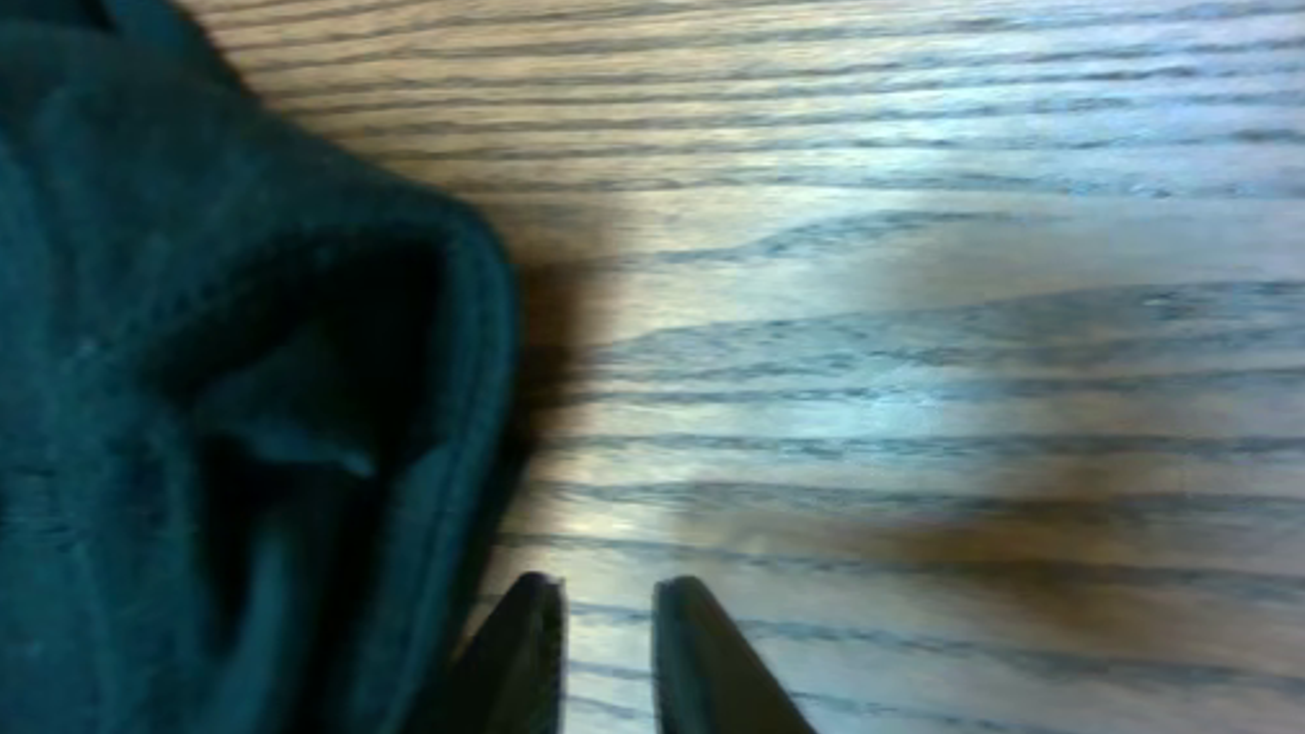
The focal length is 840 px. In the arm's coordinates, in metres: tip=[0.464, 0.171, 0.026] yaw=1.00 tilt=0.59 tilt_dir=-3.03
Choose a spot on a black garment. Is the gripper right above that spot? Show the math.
Black garment: pixel (151, 324)
Going straight down, the gripper lands at: (695, 547)
Error right in the picture ≈ -0.068 m
Error up in the picture ≈ 0.034 m
Picture right, in the arm's axes = (cos(yaw), sin(yaw)) = (cos(1.00), sin(1.00)) = (0.540, 0.841)
Picture up, in the arm's axes = (-sin(yaw), cos(yaw)) = (-0.841, 0.540)
Move = error right · picture right + error up · picture up = -0.068 · (0.540, 0.841) + 0.034 · (-0.841, 0.540) = (-0.065, -0.039) m
New position = tip + move = (0.464, 0.171) + (-0.065, -0.039) = (0.399, 0.132) m
Length of the move = √((-0.065)² + (-0.039)²) = 0.076 m
Lined up (within 0.02 m)? 0.076 ≥ 0.02, so no
